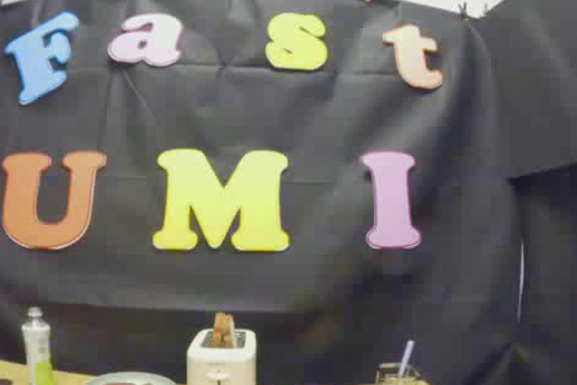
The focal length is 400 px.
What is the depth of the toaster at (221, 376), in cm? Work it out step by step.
True size ~ 11.9 cm
Opposite edges: (186, 376), (254, 376)
Size in pixels = 254 - 186 = 68 px
Depth = focal length * true size / size in pixels = 400 * 11.9 / 68 = 70.0 cm
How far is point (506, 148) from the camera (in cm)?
101.0
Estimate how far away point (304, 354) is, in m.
0.986
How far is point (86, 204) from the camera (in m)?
0.992
